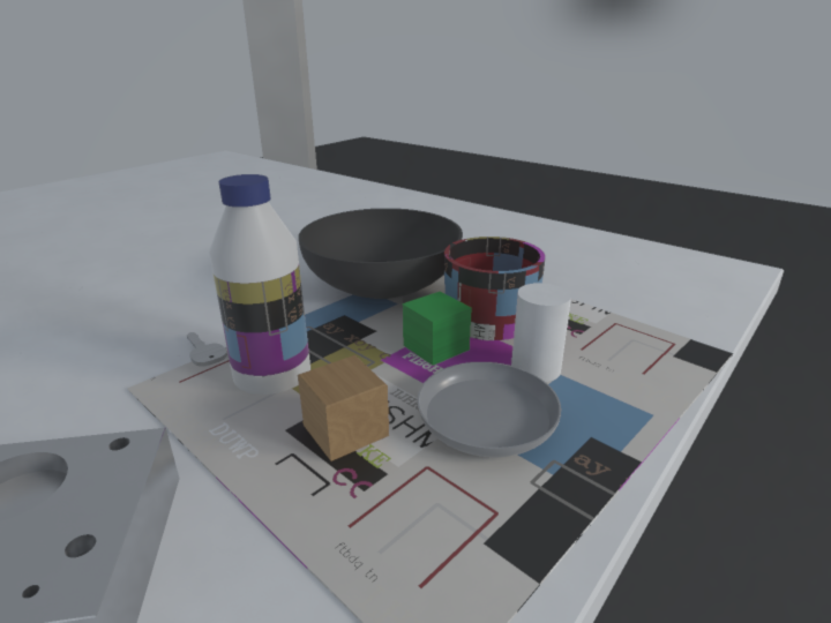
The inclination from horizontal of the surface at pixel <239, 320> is 90 deg.
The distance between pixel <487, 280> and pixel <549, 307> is 6.6cm.
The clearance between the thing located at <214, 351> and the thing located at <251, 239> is 1.7cm.
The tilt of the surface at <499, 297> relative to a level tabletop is 88 deg.
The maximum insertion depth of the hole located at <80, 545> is 0.9cm.
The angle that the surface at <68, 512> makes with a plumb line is 90 deg.
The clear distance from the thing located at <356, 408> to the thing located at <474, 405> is 2.0cm.
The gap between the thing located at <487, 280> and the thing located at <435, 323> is 0.8cm.
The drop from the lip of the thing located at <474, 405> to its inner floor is 1.1cm.
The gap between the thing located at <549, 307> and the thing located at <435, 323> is 3.6cm.
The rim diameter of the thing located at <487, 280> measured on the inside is 7.4cm.
